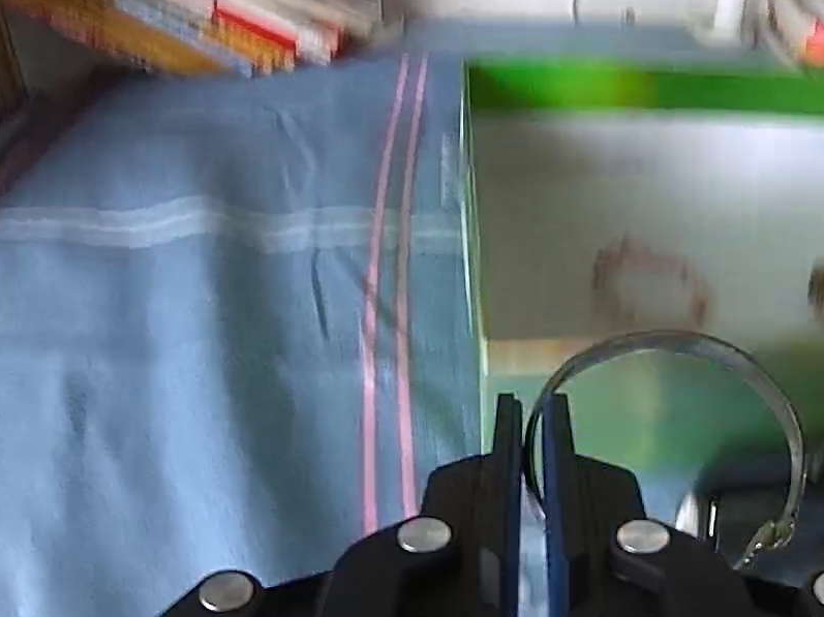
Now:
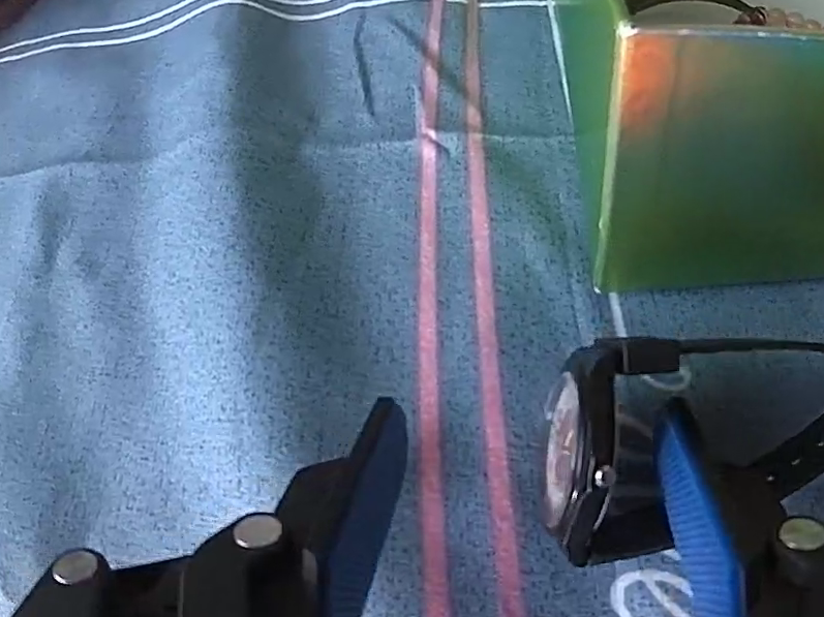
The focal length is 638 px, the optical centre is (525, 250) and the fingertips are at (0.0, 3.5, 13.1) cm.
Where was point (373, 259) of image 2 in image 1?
[331, 467]
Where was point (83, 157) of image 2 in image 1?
[94, 344]
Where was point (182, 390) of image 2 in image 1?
[202, 545]
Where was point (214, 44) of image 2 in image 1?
[197, 261]
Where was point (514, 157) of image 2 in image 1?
[430, 384]
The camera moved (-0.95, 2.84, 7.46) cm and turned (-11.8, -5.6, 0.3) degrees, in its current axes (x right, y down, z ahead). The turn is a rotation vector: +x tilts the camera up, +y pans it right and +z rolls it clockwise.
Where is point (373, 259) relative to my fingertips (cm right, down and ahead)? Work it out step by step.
Match in image 1: (331, 467)
Lens distortion: too large to triangulate
Depth by eye ≈ 16.2 cm
Right of the camera = (x - centre x) × depth / focal length = (373 - 525) × 16.2 / 638 = -3.9 cm
Down from the camera = (y - centre y) × depth / focal length = (259 - 250) × 16.2 / 638 = 0.2 cm
Offset = (right, down, depth) - fingertips = (-3.9, 0.2, 16.2) - (0.0, 3.5, 13.1) = (-3.9, -3.3, 3.1) cm
Would the fingertips close on that exact spot? no
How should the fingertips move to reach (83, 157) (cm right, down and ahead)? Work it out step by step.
Match in image 1: (94, 344)
Lens distortion: large, but it mostly cancels out here
Corrected for the turn = (94, 344) rotated by (11.8, 5.6, -0.3) degrees = (183, 212)
Disparity in x = 183 - 83 = 100 px
Pixels from centre = 183 - 525 = -342 px
Depth = (focal length × move right - pixels from centre × move ahead) / disparity = (638 × (-0.95) - (-342) × 7.46) / 100 = (-606.1 - (-2551.32)) / 100 = 1945.22 / 100 = 19.5 cm
Right of the camera ≈ -16.6 cm
Down from the camera ≈ -3.5 cm
Offset = (right, down, depth) - fingertips = (-16.6, -3.5, 19.5) - (0.0, 3.5, 13.1) = (-16.6, -7.0, 6.4) cm
Would the fingertips close on that exact spot? no
